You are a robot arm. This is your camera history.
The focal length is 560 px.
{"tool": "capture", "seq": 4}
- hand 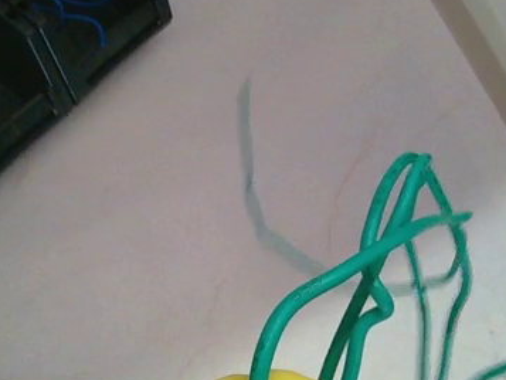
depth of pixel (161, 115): 459 millimeters.
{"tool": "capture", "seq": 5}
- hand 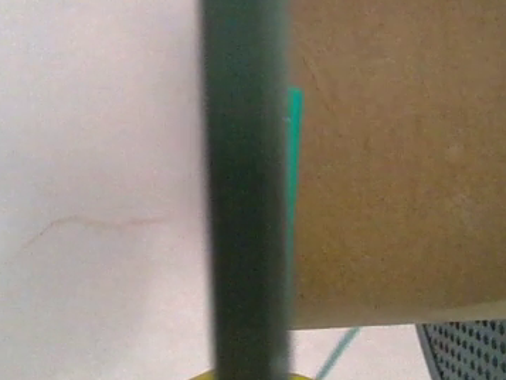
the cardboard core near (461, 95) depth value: 76 millimeters.
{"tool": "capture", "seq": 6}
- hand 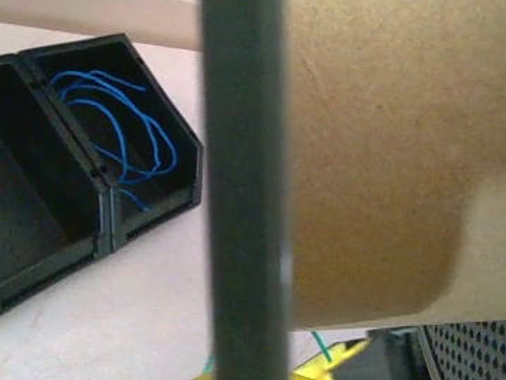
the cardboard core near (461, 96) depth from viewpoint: 76 millimeters.
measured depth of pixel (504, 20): 77 millimeters.
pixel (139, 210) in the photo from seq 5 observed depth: 369 millimeters.
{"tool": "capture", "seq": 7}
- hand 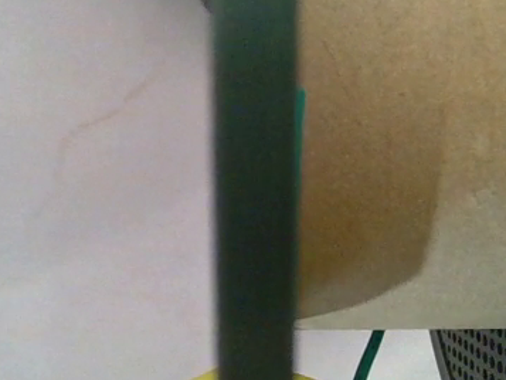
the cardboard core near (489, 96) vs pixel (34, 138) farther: Pixel (34, 138).
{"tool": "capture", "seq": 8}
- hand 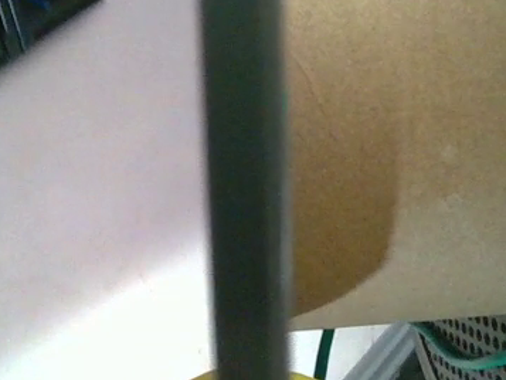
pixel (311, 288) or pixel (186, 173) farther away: Pixel (186, 173).
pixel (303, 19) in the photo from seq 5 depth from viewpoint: 75 millimeters.
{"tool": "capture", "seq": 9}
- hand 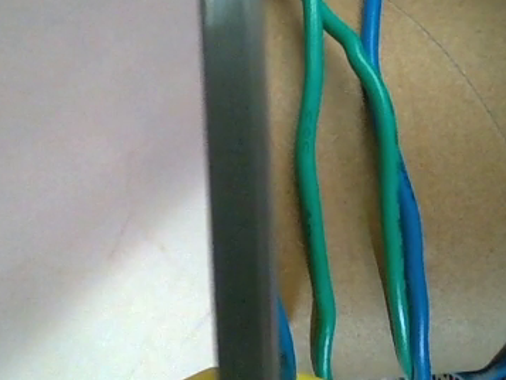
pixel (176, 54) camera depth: 509 millimeters.
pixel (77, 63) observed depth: 455 millimeters.
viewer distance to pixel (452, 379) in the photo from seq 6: 151 millimeters.
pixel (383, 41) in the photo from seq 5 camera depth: 75 millimeters.
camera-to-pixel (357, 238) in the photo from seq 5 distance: 80 millimeters.
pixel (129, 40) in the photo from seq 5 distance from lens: 391 millimeters.
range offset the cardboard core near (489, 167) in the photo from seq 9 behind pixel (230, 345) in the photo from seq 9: 52 millimeters.
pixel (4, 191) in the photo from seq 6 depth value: 473 millimeters.
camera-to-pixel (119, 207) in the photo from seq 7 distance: 336 millimeters.
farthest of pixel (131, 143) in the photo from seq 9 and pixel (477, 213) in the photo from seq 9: Pixel (131, 143) in the photo from seq 9.
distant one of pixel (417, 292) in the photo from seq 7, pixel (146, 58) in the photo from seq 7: Pixel (146, 58) in the photo from seq 7.
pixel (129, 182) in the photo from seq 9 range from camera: 445 millimeters.
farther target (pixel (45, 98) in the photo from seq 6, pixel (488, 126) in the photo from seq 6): Pixel (45, 98) in the photo from seq 6.
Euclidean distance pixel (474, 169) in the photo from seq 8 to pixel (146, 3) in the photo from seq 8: 618 millimeters.
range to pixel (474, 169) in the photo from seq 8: 79 millimeters.
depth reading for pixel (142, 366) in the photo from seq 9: 403 millimeters.
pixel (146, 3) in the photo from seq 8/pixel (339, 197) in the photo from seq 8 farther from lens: Pixel (146, 3) in the photo from seq 8.
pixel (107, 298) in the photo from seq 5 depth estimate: 349 millimeters.
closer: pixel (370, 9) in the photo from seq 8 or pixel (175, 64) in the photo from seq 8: Pixel (370, 9) in the photo from seq 8.
